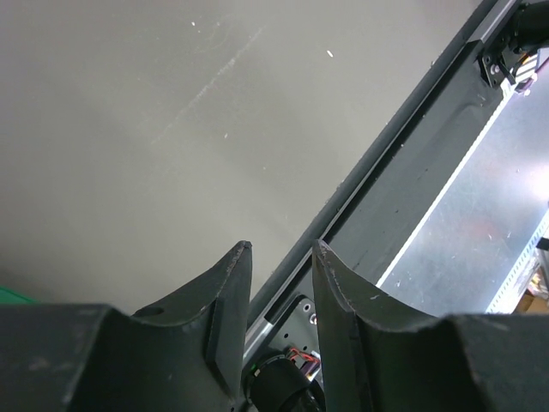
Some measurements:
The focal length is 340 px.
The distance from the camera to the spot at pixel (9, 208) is 23.3cm.
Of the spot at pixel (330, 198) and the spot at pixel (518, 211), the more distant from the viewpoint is the spot at pixel (518, 211).
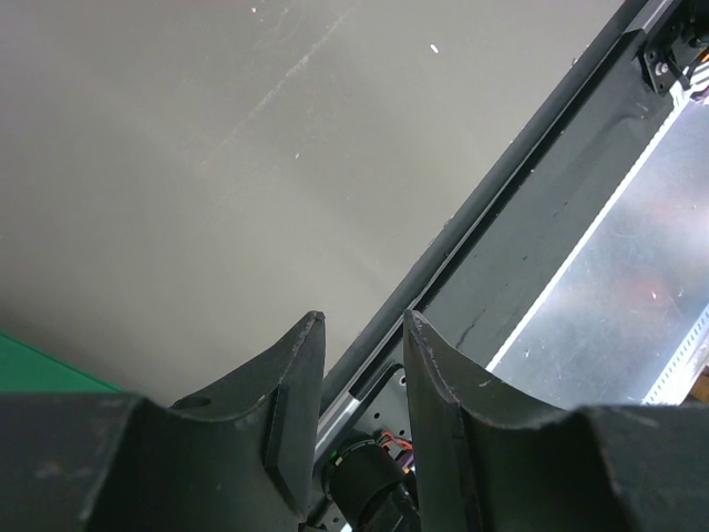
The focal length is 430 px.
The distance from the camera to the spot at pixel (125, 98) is 24.9cm.
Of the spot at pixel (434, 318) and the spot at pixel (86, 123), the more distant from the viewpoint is the spot at pixel (434, 318).
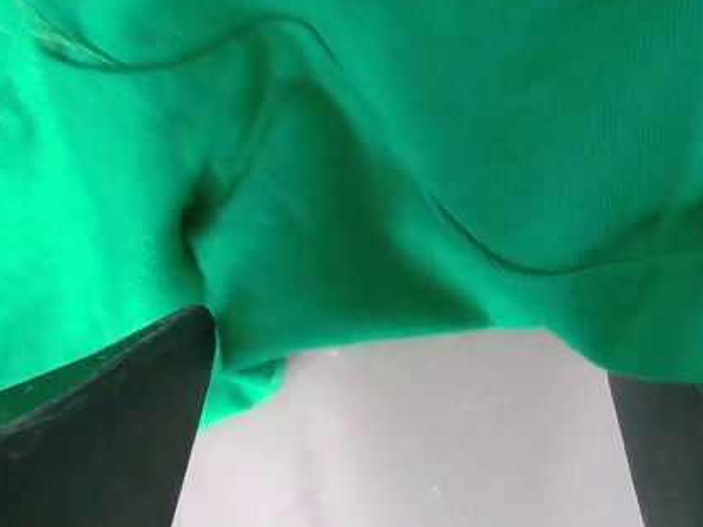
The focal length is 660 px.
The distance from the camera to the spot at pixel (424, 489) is 22.4cm.
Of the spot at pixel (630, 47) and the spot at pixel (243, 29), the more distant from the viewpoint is the spot at pixel (243, 29).
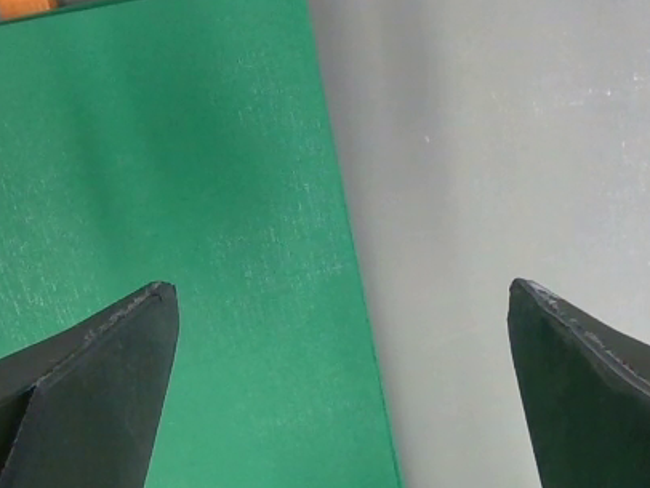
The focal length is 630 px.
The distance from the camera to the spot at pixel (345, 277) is 26.8cm.
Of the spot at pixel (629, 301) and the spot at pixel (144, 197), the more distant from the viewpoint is the spot at pixel (629, 301).
